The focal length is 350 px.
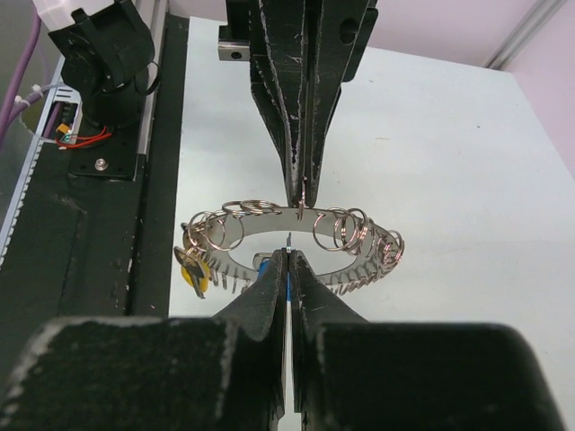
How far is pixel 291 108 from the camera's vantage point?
0.155 metres

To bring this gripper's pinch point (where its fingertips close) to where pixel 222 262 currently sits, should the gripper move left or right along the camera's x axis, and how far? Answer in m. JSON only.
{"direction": "left", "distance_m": 0.040}

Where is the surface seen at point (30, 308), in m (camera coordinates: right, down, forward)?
(-0.249, 0.087, 0.330)

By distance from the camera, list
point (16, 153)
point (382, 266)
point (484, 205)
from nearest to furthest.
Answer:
point (382, 266), point (16, 153), point (484, 205)

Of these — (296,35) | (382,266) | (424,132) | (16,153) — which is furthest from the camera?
(424,132)

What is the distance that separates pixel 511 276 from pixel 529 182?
0.209 metres

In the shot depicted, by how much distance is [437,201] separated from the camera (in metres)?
0.532

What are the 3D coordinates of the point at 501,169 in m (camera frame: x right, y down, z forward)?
(0.366, -0.084, 0.606)

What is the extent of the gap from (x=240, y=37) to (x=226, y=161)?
0.294m

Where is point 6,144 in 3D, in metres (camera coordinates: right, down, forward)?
(-0.335, -0.086, 0.408)

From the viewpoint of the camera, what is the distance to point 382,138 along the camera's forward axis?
0.570 meters

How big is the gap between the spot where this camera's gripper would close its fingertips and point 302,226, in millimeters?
38

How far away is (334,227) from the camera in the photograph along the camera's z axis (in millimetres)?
184

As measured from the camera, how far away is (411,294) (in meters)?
0.442

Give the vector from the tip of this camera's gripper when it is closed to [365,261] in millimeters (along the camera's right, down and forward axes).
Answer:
(44, 9, 56)

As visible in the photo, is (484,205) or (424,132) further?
(424,132)

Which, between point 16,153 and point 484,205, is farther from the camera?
point 484,205

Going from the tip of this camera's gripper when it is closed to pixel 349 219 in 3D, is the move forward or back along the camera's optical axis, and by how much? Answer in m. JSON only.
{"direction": "forward", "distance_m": 0.033}

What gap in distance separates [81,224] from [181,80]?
0.270m

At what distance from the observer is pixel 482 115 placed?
670 mm

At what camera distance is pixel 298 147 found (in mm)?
164

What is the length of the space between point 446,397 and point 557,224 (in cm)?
68.5

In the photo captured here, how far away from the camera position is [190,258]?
206 mm

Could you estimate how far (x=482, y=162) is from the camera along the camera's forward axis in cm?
60.2

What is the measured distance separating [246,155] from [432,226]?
28.4 centimetres

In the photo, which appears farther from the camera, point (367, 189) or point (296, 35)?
point (367, 189)

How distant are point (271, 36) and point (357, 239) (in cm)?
10.6
